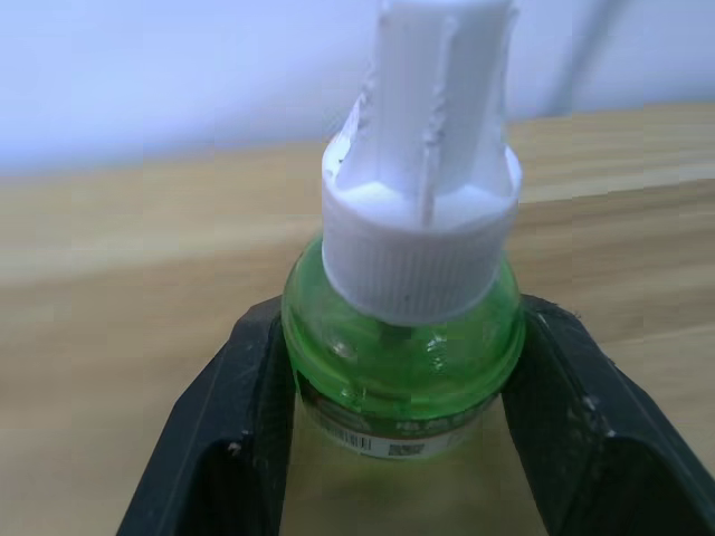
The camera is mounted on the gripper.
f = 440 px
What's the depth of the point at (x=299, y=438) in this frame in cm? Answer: Roughly 7.7 cm.
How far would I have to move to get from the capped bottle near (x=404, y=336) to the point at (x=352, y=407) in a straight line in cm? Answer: roughly 1.4 cm
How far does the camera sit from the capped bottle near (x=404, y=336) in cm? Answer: Depth: 6.4 cm.
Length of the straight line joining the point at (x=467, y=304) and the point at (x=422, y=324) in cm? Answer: Approximately 0.7 cm.
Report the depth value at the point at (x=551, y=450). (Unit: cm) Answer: Close to 6.7 cm.
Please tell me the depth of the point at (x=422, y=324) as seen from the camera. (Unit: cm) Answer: Looks like 6.2 cm.
